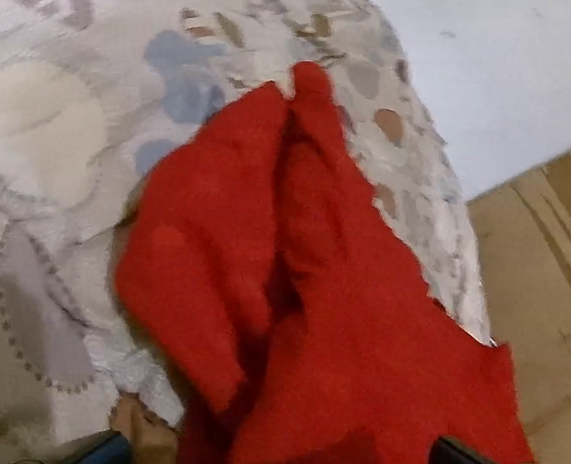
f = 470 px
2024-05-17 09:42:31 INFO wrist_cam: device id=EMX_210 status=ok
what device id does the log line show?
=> the device id in the log is EMX_210.
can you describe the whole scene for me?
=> a crumpled red cloth is lying on a pale fabric surface with a pattern of blue, brown and cream spots. there's a plain white area at the top right and something brown below it. the dark tips of a gripper poke in at the bottom edge.
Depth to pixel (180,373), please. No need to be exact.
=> 15cm.
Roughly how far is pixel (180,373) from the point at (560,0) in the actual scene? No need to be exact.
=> 163cm.
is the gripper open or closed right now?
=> the gripper looks open, with its dark tips spread apart at the bottom corners.
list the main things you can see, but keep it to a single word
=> fabric
